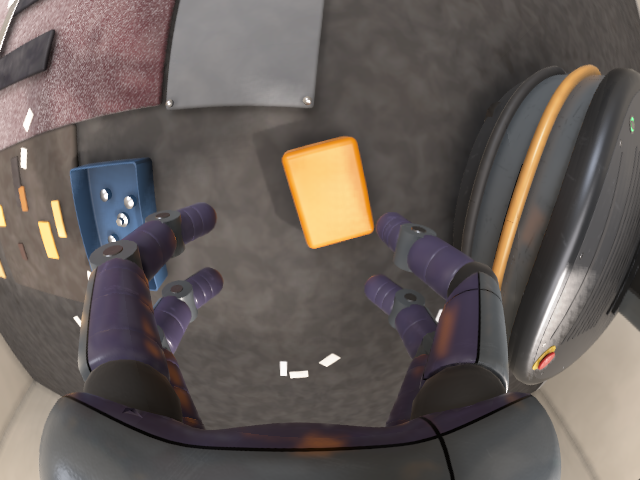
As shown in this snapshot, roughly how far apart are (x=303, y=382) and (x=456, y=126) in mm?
655

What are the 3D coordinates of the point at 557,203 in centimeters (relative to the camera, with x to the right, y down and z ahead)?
(23.0, -3.5, 16.6)

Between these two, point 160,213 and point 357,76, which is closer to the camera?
point 160,213

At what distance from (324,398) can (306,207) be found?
1.878ft

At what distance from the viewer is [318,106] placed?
1.058 feet

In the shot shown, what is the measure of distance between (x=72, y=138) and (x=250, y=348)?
56.0cm

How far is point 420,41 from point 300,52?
0.190 metres

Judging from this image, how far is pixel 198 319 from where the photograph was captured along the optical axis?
18.09 inches

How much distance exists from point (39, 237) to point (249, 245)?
21.32 inches

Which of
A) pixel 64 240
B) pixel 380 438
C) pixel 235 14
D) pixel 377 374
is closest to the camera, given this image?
pixel 380 438

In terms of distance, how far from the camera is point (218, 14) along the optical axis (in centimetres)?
23.3

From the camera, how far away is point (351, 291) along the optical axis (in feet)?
1.509

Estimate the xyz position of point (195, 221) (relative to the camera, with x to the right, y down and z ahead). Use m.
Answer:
(-0.065, -0.010, 0.121)

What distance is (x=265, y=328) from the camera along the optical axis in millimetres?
481

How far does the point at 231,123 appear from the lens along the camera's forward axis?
32.0 cm

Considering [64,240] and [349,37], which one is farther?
[64,240]

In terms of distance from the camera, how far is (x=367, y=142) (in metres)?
0.350

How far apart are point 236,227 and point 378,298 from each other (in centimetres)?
29.5

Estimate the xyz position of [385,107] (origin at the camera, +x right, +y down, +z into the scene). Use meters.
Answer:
(0.097, -0.196, 0.329)

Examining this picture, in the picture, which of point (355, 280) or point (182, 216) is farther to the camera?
point (355, 280)

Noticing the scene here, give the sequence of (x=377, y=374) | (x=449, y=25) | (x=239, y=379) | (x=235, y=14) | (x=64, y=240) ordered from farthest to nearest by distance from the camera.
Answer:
(x=377, y=374)
(x=239, y=379)
(x=64, y=240)
(x=449, y=25)
(x=235, y=14)

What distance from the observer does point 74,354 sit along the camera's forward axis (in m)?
0.505

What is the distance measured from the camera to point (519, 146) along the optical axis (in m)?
0.231
